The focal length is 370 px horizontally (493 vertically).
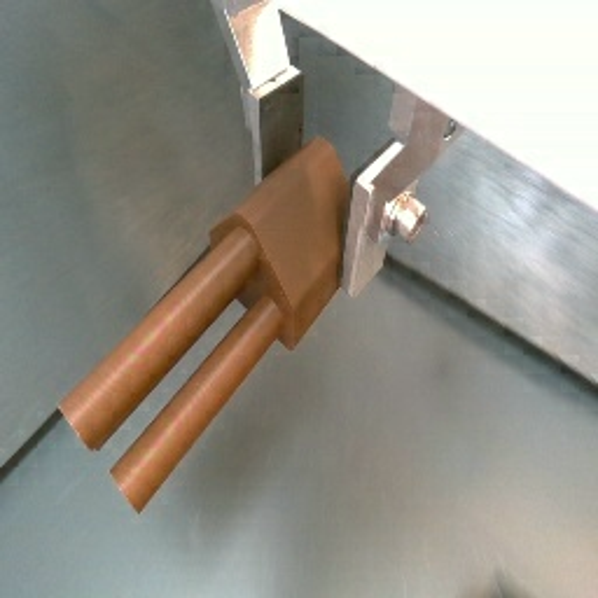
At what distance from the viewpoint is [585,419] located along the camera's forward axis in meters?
0.209

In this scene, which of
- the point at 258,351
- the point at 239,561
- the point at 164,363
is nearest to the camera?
the point at 164,363

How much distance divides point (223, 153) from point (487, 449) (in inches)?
8.67

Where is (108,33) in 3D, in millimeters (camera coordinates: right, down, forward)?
(-109, -119, 215)

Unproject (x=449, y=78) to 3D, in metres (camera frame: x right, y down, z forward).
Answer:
(0.029, -0.031, 0.067)

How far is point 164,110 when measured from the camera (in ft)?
0.773

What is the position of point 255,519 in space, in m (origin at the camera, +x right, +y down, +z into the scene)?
(-0.018, 0.081, 0.180)

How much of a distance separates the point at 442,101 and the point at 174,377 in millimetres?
186

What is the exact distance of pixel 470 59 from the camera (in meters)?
0.064

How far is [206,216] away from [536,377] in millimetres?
225

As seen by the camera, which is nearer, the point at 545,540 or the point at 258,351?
the point at 258,351

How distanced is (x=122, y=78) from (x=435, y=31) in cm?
21.0

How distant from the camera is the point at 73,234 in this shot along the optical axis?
202mm

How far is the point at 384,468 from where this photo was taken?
193mm

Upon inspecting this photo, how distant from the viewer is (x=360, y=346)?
9.00 inches

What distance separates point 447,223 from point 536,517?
13.4 centimetres

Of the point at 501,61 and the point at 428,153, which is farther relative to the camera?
the point at 428,153

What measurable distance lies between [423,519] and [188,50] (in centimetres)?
25.9

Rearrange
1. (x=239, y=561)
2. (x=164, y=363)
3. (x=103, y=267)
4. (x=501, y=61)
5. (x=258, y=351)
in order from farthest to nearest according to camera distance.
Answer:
(x=103, y=267)
(x=239, y=561)
(x=258, y=351)
(x=164, y=363)
(x=501, y=61)

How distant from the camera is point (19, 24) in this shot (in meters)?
0.189

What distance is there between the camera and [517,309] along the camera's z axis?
0.732ft

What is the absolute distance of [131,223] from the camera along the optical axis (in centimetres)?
22.1

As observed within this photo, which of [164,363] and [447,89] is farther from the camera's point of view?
[164,363]
